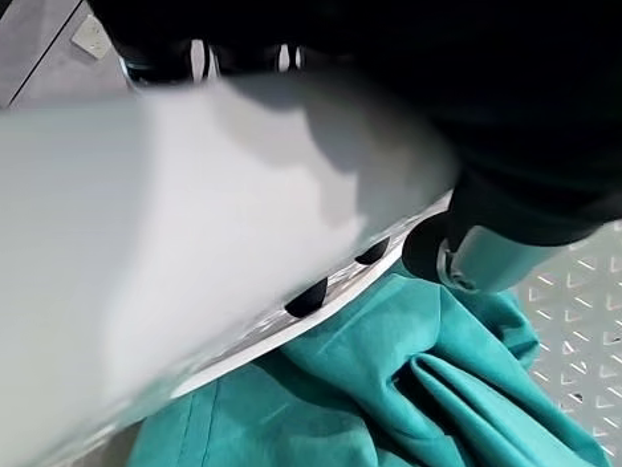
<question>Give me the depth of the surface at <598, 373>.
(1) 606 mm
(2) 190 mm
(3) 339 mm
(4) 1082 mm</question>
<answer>(2)</answer>
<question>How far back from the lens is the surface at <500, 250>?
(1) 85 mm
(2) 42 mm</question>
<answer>(1)</answer>
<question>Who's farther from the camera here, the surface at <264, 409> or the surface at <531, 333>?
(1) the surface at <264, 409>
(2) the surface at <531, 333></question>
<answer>(2)</answer>
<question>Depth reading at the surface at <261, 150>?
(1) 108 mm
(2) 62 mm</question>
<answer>(2)</answer>
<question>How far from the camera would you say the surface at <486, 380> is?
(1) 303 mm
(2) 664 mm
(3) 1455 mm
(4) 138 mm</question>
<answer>(4)</answer>
